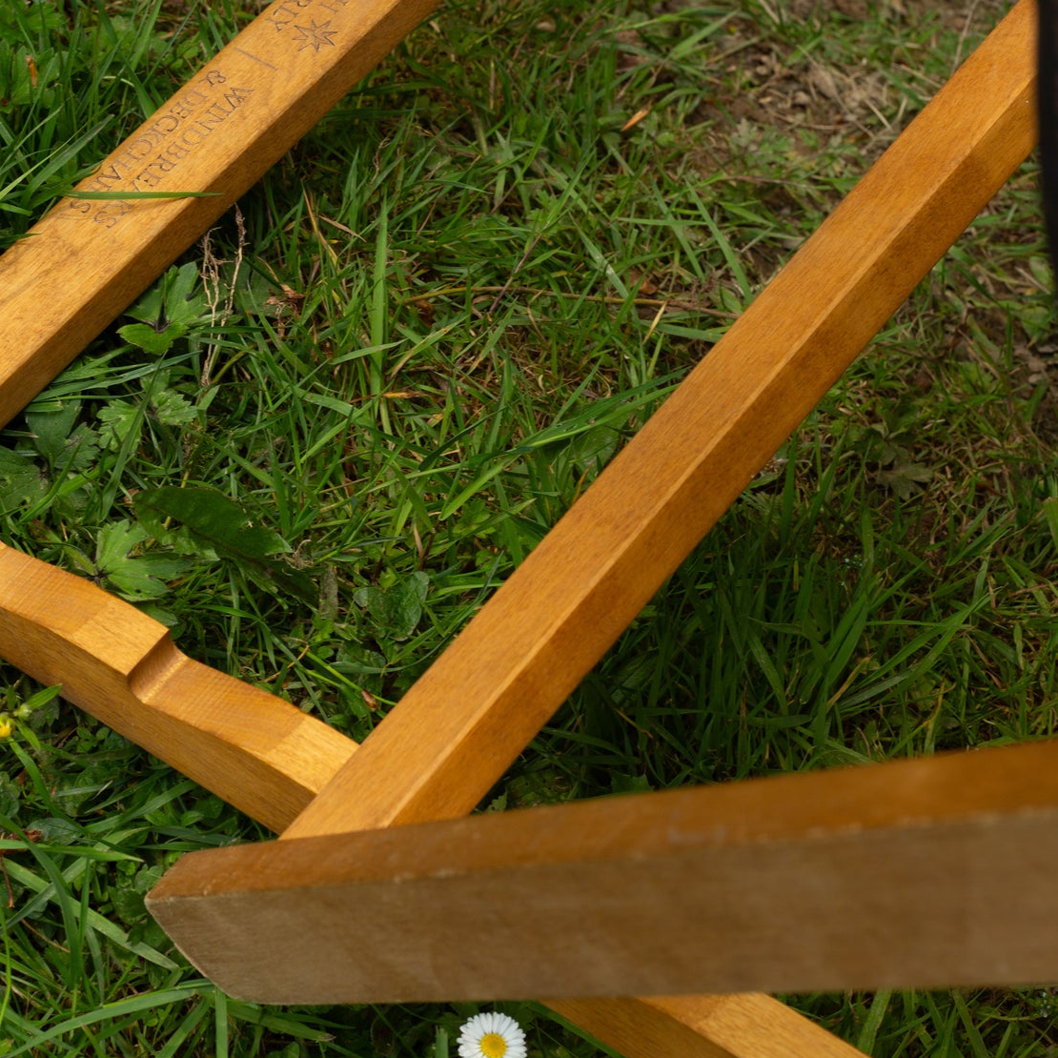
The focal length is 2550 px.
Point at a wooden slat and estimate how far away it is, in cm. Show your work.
Location: (695, 451)
Edges: (328, 833), (1032, 3)
Span in pixels = √((1032 - 328)² + (833 - 3)²) = 1088 px
Real span ≈ 46.0 cm
Depth = focal length × real span / span in pixels = 2550 × 46.0 / 1088 = 107.8 cm
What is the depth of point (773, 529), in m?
1.280
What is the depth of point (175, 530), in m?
1.223
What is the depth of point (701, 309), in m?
1.385
